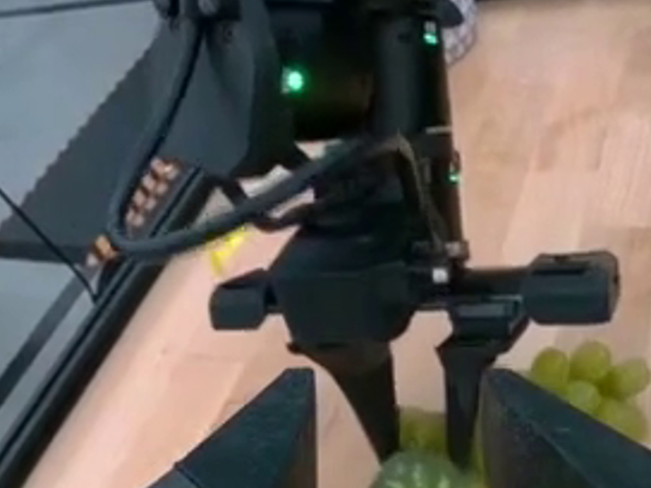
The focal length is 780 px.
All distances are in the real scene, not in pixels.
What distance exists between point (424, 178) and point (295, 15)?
3.19 inches

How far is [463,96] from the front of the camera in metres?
0.628

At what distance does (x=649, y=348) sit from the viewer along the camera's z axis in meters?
0.415

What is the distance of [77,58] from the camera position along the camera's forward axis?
316.8cm

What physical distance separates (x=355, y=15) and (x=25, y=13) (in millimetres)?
3914

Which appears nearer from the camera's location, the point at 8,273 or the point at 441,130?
the point at 441,130

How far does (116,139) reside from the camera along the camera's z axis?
8.354 feet

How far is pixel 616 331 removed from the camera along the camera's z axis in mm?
429

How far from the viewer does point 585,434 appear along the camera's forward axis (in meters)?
0.080

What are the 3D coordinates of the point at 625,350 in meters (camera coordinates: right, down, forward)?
(0.163, 0.058, 0.418)

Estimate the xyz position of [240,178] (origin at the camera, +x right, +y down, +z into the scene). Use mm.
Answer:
(-29, -22, 263)

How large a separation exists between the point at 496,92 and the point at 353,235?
1.194 feet

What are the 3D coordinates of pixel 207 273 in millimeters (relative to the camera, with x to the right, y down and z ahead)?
(-88, 22, 576)

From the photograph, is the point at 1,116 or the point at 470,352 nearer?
the point at 470,352

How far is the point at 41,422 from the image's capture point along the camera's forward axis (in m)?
0.508

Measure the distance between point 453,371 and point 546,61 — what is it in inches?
15.01

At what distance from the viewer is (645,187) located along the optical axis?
1.631 ft

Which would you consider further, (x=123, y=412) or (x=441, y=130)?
(x=123, y=412)

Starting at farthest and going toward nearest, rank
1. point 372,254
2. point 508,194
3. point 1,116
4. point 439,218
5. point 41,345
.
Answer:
point 1,116, point 41,345, point 508,194, point 439,218, point 372,254

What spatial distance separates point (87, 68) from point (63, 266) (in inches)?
46.97

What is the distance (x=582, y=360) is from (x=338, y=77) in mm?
199

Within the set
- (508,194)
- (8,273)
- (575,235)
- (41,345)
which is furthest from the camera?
(8,273)

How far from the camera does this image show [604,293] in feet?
0.940
